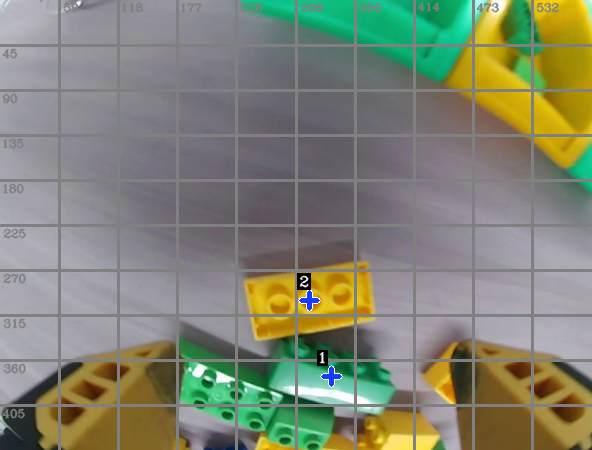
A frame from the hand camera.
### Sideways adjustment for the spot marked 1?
0.8cm right.

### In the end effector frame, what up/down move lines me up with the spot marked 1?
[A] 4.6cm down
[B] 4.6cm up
A

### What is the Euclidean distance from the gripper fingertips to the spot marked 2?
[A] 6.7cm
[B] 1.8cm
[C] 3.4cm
A

